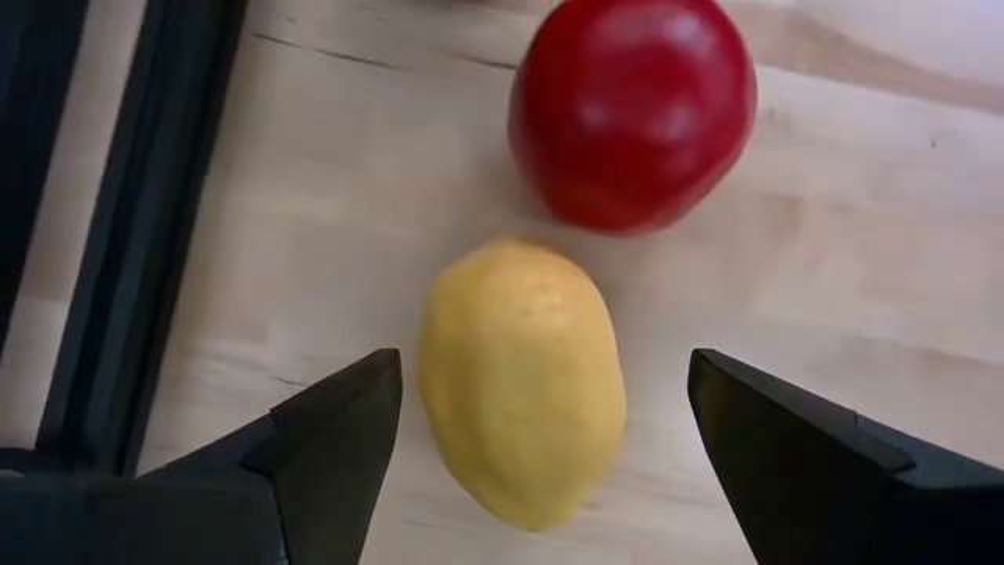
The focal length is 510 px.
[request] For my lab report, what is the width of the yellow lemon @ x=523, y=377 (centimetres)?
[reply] 5.4
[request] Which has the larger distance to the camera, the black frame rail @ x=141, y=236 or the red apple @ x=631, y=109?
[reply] black frame rail
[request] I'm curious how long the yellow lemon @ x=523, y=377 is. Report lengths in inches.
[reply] 3.1
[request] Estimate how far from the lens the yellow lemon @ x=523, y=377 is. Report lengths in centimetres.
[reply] 12.6
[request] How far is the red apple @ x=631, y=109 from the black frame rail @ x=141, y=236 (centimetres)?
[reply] 16.0
